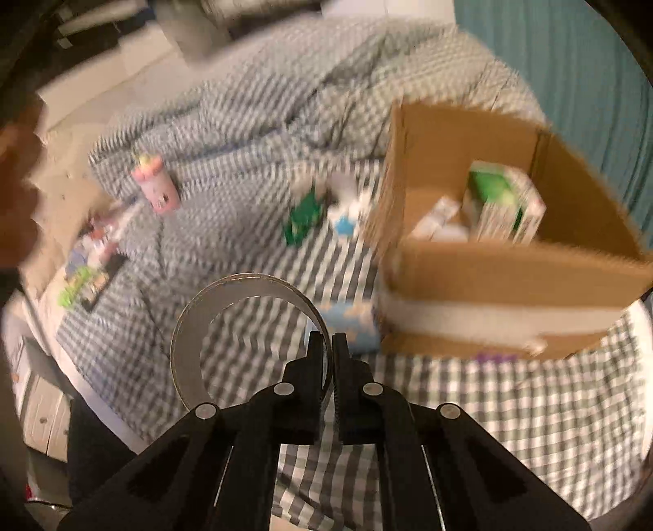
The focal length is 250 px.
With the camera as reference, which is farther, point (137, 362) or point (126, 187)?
point (126, 187)

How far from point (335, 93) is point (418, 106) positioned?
19.5 cm

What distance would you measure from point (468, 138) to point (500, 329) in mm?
274

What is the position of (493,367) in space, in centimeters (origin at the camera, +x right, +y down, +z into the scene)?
(15.7, 8.8, 18.7)

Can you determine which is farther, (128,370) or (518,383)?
(128,370)

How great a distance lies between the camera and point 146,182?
45.7cm

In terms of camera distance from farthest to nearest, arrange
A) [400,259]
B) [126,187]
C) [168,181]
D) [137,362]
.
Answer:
[126,187] → [168,181] → [137,362] → [400,259]

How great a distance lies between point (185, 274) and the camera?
351 mm

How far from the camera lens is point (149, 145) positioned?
0.528 m

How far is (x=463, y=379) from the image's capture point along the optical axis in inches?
7.47

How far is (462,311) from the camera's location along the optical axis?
0.439ft

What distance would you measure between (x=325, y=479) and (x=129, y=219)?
0.761 m

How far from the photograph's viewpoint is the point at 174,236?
43.3cm

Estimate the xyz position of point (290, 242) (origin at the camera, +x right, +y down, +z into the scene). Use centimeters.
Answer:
(-5.0, -4.4, 35.3)

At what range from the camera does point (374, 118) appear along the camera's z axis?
0.379 metres

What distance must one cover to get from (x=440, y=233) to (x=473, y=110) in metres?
0.180

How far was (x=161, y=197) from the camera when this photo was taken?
20.02 inches

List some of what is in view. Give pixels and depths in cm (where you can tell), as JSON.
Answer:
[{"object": "pale blue tissue pack", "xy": [347, 326]}, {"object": "green wrapper", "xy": [301, 217], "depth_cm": 34.3}, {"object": "white star toy", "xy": [347, 208], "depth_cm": 31.3}, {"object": "wide tape roll", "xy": [229, 310]}, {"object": "box", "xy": [510, 277], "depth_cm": 10.5}, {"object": "green-and-white carton", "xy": [505, 199], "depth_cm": 20.9}]
